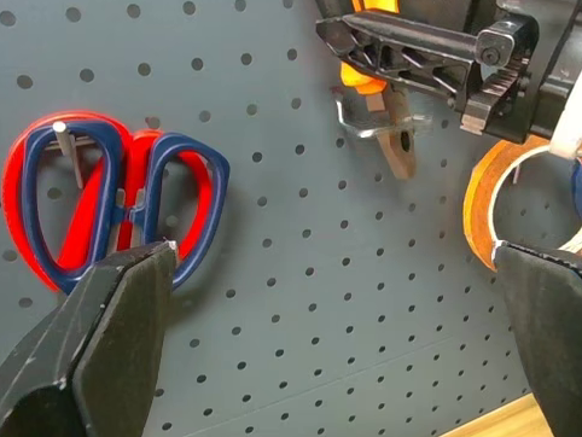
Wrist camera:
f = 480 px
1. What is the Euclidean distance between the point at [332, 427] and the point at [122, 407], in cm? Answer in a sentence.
The segment joining the point at [332, 427] and the point at [122, 407] has a length of 32.3 centimetres.
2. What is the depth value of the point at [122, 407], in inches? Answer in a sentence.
In camera coordinates, the point at [122, 407] has a depth of 2.9 inches.
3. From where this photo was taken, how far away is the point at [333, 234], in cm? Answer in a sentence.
Seen from the camera, the point at [333, 234] lies at a depth of 29.8 centimetres.
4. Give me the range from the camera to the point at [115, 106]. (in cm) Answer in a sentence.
In camera coordinates, the point at [115, 106] has a depth of 23.0 centimetres.
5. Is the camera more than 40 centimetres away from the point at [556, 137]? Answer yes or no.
No.
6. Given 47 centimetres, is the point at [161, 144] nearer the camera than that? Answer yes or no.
Yes.
